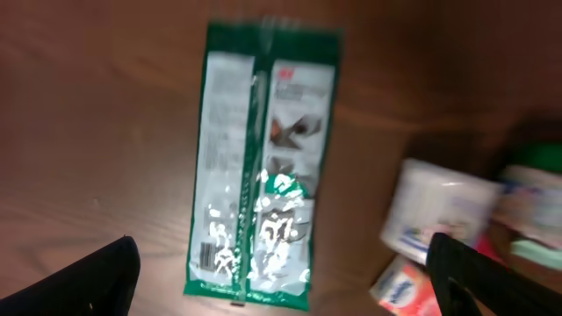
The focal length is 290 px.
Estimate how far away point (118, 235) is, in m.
0.321
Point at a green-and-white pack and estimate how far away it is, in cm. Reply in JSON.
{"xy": [536, 175], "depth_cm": 25.2}
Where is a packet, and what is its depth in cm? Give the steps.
Location: (259, 167)
Opposite edges: (197, 156), (321, 171)
Size in the image = √((321 − 197)² + (171 − 156)²) = 125 px
True size ≈ 13.1 cm
Distance from the camera = focal length × true size / size in the image = 290 × 13.1 / 125 = 30.4 cm
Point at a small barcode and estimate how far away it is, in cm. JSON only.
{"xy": [208, 254], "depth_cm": 31.1}
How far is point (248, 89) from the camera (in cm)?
29.0
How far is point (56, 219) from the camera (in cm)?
32.1
